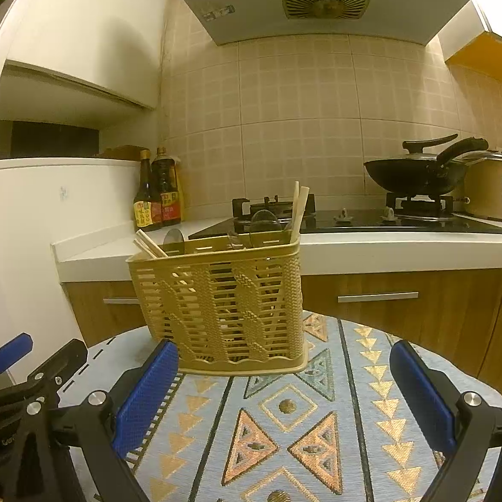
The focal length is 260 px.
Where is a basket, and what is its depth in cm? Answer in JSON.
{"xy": [228, 307], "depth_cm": 25.0}
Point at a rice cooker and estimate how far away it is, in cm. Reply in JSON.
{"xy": [494, 180], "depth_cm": 62.6}
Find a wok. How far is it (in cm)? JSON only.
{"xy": [413, 174], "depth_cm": 55.4}
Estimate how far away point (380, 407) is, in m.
0.213
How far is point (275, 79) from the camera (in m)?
0.795
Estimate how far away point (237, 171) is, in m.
0.918
